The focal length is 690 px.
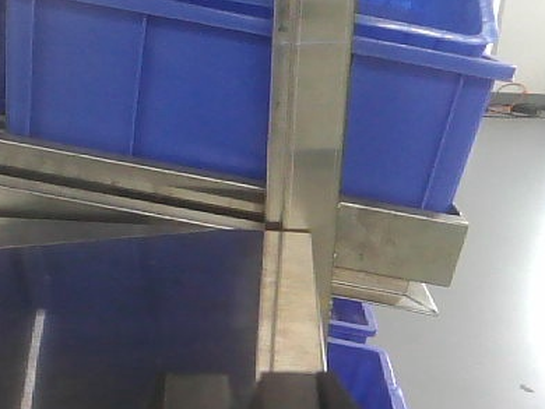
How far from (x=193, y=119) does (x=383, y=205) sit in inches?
7.88

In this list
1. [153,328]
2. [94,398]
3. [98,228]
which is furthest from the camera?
[98,228]

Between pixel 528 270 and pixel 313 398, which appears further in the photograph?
pixel 528 270

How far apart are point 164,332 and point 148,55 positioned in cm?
30.9

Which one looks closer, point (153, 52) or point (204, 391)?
point (204, 391)

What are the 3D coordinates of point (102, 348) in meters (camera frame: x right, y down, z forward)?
(-0.102, 0.087, 0.410)

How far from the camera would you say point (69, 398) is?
35.9 centimetres

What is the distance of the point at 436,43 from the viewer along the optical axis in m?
0.640

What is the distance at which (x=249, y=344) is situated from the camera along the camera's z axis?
0.427 meters

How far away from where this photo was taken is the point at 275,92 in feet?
1.952

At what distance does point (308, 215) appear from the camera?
2.041ft

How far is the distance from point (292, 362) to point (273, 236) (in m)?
0.188

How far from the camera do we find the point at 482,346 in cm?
183.3

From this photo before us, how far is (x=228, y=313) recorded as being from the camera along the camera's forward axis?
464 millimetres

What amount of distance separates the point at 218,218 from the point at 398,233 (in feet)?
0.572

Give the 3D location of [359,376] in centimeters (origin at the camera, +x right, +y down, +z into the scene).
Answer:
(14.8, 29.2, 117.2)

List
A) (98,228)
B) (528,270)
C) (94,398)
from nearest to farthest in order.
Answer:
(94,398) → (98,228) → (528,270)

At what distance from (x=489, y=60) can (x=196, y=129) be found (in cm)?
27.3

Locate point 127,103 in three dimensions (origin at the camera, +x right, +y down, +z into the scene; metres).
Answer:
(-0.138, -0.096, 0.659)

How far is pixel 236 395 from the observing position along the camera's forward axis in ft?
1.252

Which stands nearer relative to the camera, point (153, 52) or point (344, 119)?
point (344, 119)

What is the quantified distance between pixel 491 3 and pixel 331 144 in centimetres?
23.6

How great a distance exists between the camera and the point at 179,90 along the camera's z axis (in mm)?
655
